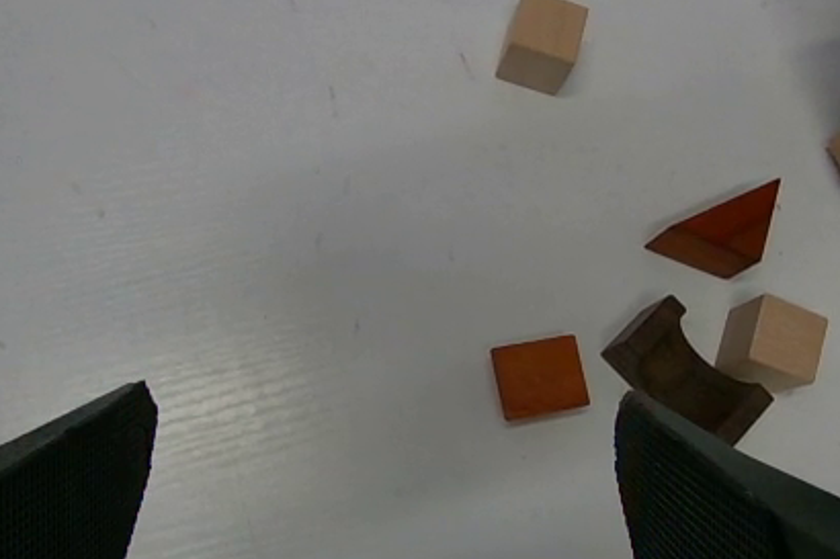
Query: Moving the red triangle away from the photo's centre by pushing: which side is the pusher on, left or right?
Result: left
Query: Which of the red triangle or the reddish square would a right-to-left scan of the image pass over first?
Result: the red triangle
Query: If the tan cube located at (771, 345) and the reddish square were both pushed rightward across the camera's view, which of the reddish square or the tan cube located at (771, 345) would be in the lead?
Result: the tan cube
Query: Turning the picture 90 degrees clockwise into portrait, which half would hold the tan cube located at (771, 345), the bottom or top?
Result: bottom
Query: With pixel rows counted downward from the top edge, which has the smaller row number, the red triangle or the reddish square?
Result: the red triangle
